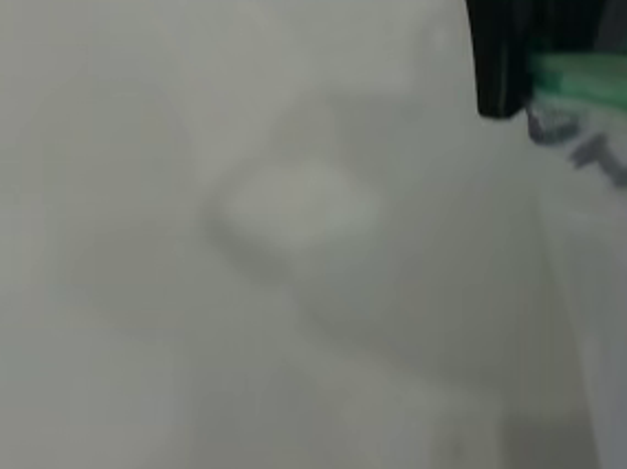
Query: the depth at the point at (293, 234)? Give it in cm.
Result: About 38.6 centimetres
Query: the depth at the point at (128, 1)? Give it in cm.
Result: About 44.9 centimetres
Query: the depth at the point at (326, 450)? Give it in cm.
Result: About 34.8 centimetres
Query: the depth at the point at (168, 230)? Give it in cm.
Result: About 39.5 centimetres
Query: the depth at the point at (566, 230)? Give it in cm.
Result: About 36.7 centimetres
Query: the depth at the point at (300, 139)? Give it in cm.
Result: About 40.5 centimetres
